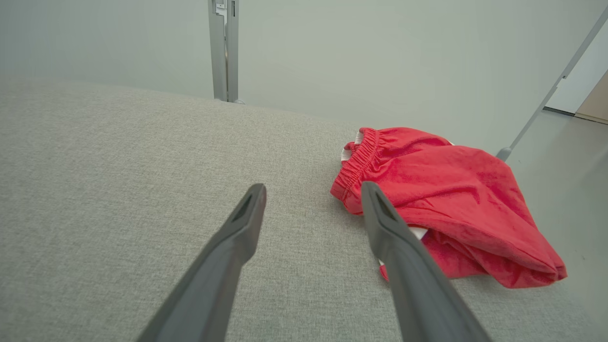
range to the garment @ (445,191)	21.1 cm
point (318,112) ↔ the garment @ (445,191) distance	60.0 cm
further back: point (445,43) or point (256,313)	Point (445,43)
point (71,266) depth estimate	15.9 cm
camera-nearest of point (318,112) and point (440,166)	Point (440,166)
